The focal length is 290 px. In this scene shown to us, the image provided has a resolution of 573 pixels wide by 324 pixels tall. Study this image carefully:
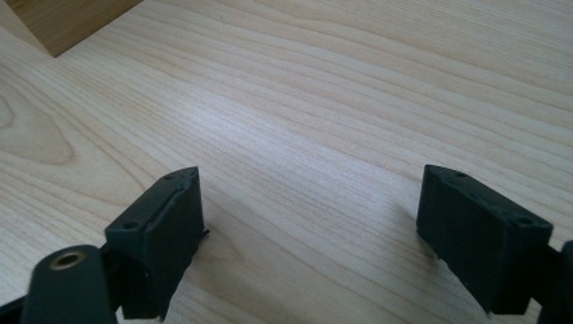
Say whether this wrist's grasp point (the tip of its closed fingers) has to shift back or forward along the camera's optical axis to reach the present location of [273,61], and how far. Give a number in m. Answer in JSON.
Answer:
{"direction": "forward", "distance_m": 0.031}

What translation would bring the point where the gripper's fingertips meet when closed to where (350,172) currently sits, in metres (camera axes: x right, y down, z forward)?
(0.016, -0.003, 0.001)

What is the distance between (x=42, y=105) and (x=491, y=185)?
0.621 ft

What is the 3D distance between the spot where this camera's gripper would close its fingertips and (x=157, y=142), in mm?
64

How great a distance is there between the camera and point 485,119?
0.412ft

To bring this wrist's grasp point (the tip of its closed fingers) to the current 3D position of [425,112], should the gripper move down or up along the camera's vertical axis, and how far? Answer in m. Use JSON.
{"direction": "up", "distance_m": 0.028}

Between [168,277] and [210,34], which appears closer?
[168,277]

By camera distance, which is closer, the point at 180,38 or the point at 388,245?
the point at 388,245

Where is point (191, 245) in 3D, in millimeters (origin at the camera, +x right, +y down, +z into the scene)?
(-25, 22, 78)

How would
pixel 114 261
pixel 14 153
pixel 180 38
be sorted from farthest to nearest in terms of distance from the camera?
pixel 180 38 → pixel 14 153 → pixel 114 261

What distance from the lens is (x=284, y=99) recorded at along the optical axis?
0.13m

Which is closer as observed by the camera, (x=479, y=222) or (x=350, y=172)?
(x=479, y=222)

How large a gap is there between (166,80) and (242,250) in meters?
0.09

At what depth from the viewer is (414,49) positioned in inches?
5.81

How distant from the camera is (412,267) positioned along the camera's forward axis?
0.315ft

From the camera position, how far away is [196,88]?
13.4 cm

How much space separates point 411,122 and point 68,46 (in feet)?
0.55

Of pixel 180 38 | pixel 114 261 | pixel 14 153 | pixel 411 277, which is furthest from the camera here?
pixel 180 38

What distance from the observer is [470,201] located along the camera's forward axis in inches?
2.62

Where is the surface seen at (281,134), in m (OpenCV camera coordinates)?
(-0.002, -0.011, 0.122)

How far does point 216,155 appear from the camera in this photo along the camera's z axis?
117 millimetres

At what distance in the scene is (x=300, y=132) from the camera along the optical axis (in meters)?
0.12

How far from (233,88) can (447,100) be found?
0.10m

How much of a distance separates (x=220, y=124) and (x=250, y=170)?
1.02 inches

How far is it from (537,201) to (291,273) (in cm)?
9.4

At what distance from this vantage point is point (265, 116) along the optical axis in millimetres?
126

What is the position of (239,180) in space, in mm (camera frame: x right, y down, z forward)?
(-17, 7, 112)
